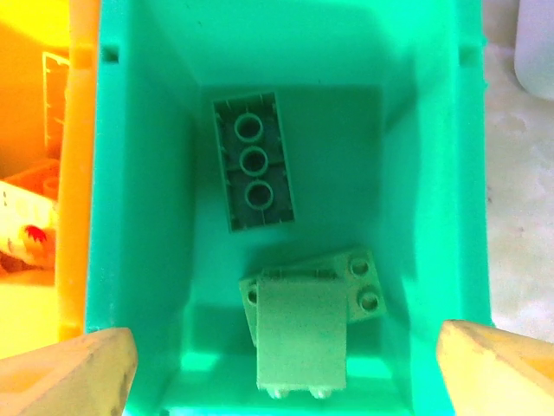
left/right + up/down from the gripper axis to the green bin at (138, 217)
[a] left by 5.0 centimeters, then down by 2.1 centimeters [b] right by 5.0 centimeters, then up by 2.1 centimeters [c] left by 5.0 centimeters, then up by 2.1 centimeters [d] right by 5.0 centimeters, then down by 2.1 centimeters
c
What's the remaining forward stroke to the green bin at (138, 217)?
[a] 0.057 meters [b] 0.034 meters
b
